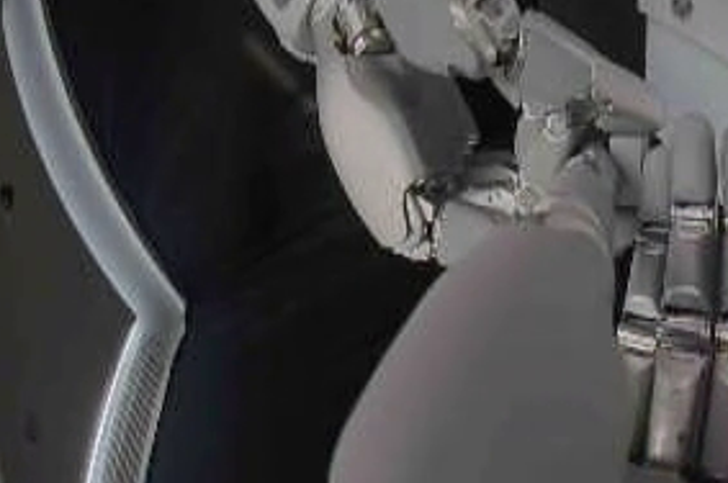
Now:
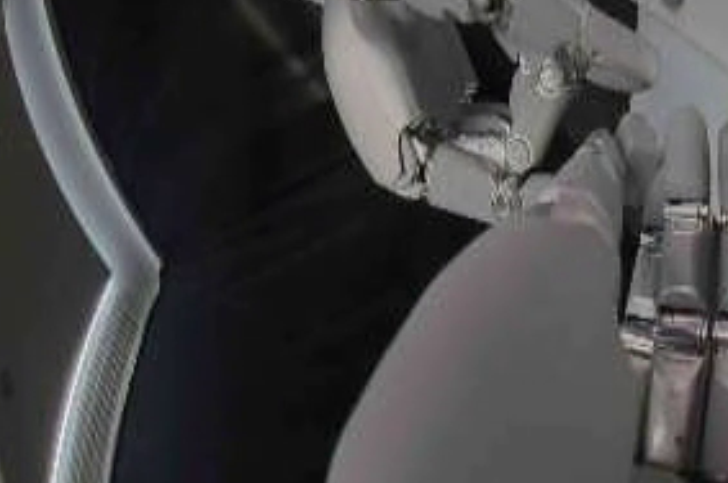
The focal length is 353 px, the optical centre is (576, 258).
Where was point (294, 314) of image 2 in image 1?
[319, 349]
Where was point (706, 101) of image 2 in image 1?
[716, 105]
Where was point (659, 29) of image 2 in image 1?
[670, 38]
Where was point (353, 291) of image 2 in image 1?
[377, 323]
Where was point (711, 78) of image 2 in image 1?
[725, 82]
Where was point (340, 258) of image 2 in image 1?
[362, 291]
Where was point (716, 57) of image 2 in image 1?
out of view
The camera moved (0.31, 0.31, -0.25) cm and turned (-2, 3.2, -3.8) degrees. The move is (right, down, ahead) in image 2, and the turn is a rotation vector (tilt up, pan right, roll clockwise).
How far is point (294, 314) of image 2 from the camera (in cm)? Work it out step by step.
In image 1: (319, 349)
Lens distortion: too large to triangulate
Depth: about 84.5 cm
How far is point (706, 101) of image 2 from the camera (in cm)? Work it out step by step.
In image 1: (716, 105)
Lens distortion: too large to triangulate
Depth: about 26.6 cm
